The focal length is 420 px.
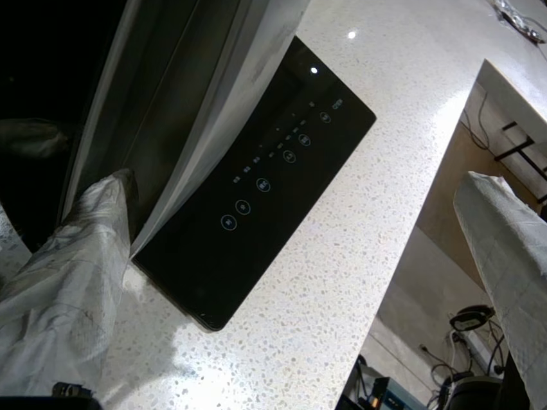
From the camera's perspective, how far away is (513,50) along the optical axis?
742 millimetres

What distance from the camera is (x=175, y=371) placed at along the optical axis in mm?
242

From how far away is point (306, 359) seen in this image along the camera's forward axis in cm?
29.1

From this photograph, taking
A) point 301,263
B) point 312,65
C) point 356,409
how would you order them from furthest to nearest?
point 356,409
point 312,65
point 301,263

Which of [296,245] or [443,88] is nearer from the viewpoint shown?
[296,245]

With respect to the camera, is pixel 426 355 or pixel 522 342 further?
pixel 426 355

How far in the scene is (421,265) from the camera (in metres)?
1.474

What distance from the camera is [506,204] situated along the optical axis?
10.3cm

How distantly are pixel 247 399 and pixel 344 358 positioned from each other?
8.7 centimetres

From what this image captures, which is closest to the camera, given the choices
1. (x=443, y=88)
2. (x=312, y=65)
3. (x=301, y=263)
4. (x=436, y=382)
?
(x=301, y=263)

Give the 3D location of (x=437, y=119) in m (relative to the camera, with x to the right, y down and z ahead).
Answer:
(0.205, -0.107, 0.529)

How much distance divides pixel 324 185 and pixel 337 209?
24mm

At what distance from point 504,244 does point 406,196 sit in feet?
1.118

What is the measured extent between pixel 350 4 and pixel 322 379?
469 mm

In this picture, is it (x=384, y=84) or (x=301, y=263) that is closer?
(x=301, y=263)

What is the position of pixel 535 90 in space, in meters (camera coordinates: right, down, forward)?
(0.444, -0.194, 0.716)

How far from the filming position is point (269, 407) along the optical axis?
0.262 meters

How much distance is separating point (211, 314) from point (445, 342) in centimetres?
132.7

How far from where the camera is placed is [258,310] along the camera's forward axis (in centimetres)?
28.7

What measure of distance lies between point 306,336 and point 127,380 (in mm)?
127

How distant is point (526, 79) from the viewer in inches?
28.21

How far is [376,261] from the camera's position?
0.368m

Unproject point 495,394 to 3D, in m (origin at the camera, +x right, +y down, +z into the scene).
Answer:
(0.274, 0.235, 0.514)
